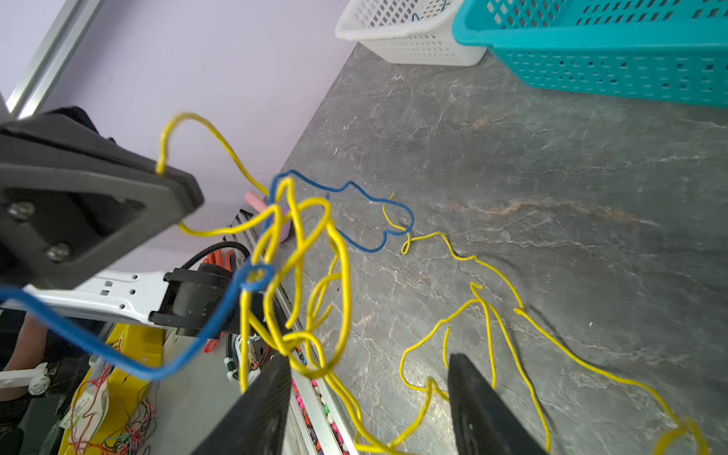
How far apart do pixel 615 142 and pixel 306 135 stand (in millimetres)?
535

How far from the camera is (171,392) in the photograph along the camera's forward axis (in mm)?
611

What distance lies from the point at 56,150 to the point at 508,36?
277 mm

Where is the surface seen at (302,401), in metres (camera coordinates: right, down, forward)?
(-0.077, 0.203, 0.374)

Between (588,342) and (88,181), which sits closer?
(88,181)

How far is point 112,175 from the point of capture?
116mm

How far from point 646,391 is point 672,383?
0.014 meters

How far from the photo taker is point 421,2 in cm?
47.9

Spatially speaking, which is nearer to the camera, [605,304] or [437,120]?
[605,304]

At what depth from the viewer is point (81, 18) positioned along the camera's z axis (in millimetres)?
425

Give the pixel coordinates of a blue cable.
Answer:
(152,374)

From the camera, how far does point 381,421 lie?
293mm

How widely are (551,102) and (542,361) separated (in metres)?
0.229

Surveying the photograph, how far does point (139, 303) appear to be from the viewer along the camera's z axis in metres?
0.363

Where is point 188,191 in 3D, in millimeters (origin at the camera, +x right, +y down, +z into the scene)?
(-77, -15, 125)

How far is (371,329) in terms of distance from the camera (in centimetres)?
33.7

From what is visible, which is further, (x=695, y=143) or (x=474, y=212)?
(x=474, y=212)

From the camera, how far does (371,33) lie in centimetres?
35.9
